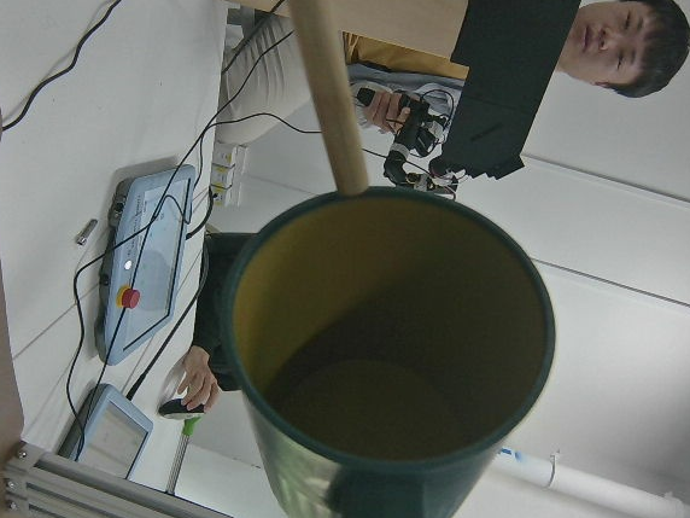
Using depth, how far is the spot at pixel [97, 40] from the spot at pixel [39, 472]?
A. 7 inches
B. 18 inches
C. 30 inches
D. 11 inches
B
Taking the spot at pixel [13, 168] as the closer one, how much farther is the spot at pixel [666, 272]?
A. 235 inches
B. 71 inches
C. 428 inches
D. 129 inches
B
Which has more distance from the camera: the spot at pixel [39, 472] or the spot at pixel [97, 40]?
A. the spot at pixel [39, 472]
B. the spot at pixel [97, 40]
B
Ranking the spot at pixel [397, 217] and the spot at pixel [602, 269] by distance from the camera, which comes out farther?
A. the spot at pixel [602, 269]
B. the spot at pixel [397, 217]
A
